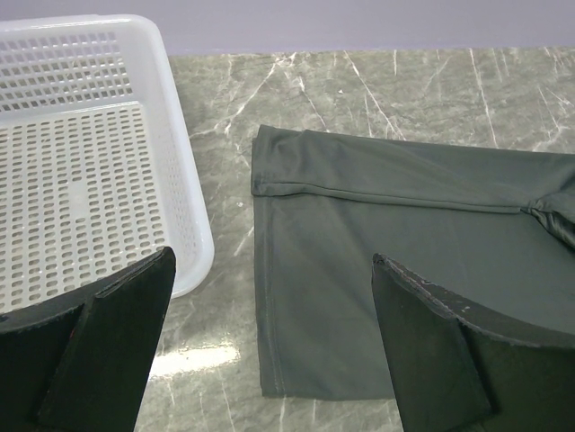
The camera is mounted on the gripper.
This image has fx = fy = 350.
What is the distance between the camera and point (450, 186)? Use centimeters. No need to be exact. Roughly 47 centimeters from the viewpoint.
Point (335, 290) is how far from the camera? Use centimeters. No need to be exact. The camera is 39 centimeters from point (335, 290).
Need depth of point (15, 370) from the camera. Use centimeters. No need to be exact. Close to 6 centimeters.
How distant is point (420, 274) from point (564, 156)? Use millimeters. About 331 millimeters, straight-line.
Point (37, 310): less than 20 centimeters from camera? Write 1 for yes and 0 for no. 1
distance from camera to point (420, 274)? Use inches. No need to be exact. Close to 16 inches.
